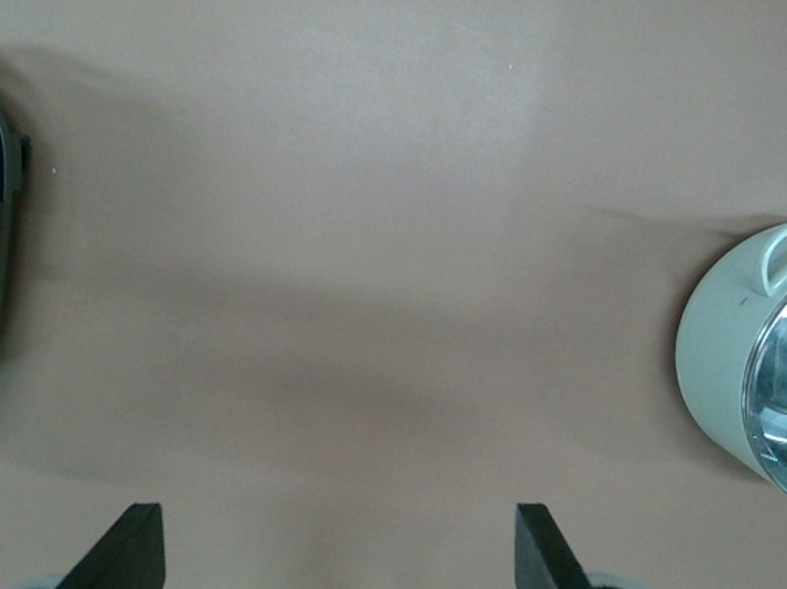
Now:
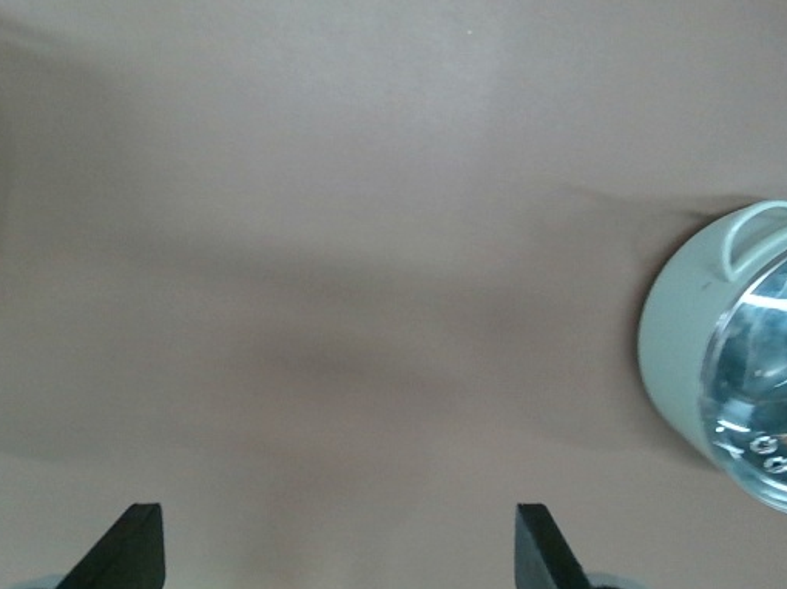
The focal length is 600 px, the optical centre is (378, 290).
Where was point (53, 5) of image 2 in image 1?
[119, 47]
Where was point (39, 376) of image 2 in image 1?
[96, 399]
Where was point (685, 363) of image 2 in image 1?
[727, 375]
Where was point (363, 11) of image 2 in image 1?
[410, 49]
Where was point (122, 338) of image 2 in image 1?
[177, 360]
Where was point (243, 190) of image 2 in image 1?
[295, 217]
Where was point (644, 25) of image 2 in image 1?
[673, 58]
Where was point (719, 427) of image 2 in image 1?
[761, 438]
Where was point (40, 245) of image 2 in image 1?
[101, 272]
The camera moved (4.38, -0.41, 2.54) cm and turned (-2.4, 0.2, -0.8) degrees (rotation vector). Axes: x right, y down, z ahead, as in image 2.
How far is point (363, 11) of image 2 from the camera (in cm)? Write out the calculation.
In image 1: (410, 49)
Lens distortion: small
Corrected for the turn = (410, 49) rotated by (2.4, -0.2, 0.8) degrees = (412, 20)
Disparity in x = 412 - 363 = 49 px
Pixels from centre = 412 - 378 = 34 px
Depth = (focal length * move right - pixels from centre * move ahead) / disparity = (600 * 4.38 - 34 * 2.54) / 49 = (2628 - 86.36) / 49 = 2541.64 / 49 = 51.9 cm
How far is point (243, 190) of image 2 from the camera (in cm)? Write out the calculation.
In image 1: (295, 217)
Lens distortion: small
Corrected for the turn = (295, 217) rotated by (2.4, -0.2, 0.8) degrees = (294, 190)
Disparity in x = 294 - 243 = 51 px
Pixels from centre = 294 - 378 = -84 px
Depth = (focal length * move right - pixels from centre * move ahead) / disparity = (600 * 4.38 - (-84) * 2.54) / 51 = (2628 - (-213.36)) / 51 = 2841.36 / 51 = 55.7 cm
